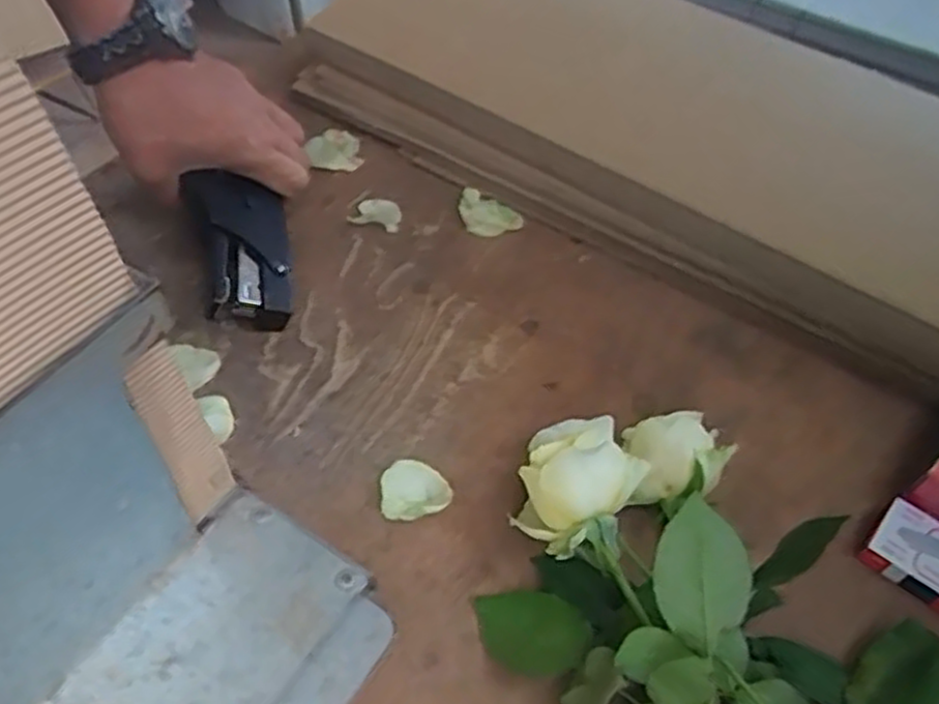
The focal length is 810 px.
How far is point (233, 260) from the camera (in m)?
0.47
